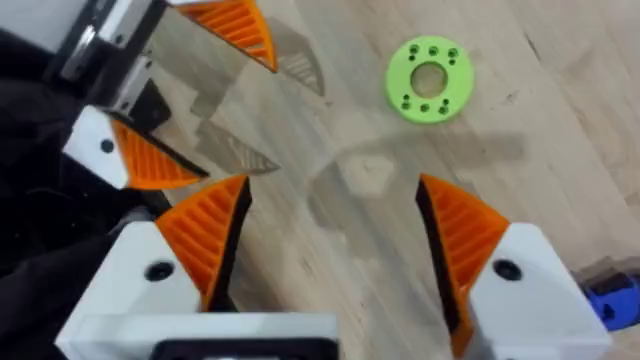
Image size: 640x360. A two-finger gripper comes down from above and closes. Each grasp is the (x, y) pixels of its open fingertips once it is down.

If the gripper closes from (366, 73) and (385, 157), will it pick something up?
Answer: No

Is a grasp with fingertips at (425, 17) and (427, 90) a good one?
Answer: Yes

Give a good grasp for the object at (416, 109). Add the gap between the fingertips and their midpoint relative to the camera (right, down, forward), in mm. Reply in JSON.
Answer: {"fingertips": [[442, 125], [445, 34]], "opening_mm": 90, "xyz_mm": [121, -95, 370]}

